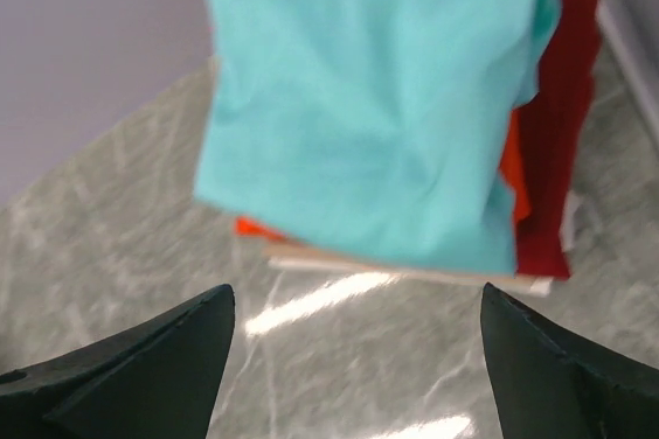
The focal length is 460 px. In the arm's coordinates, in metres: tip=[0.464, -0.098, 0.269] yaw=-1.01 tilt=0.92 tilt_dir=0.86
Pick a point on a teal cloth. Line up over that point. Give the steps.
Teal cloth: at (366, 96)
Where the gripper would land: (443, 269)
Gap right in the image ≈ -0.043 m
Gap up in the image ≈ 0.101 m
Image right, in the arm's axes = (cos(yaw), sin(yaw)) = (cos(-1.01), sin(-1.01)) = (0.532, -0.847)
Image up, in the arm's axes = (-sin(yaw), cos(yaw)) = (0.847, 0.532)
Move = gap right × image right + gap up × image up = -0.043 × (0.532, -0.847) + 0.101 × (0.847, 0.532) = (0.063, 0.090) m
New position = tip + move = (0.464, -0.098) + (0.063, 0.090) = (0.527, -0.008) m
Length of the move = √(0.063² + 0.090²) = 0.110 m
Lined up before moving (within 0.02 m)? 0.110 ≥ 0.02, so no
